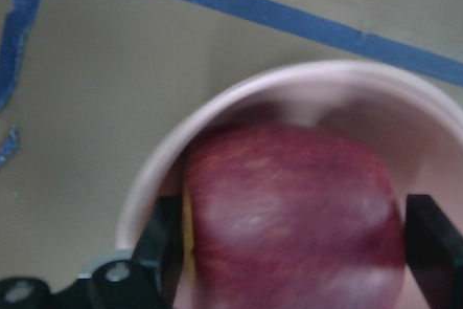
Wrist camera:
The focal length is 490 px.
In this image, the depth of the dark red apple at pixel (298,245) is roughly 14.1 cm.
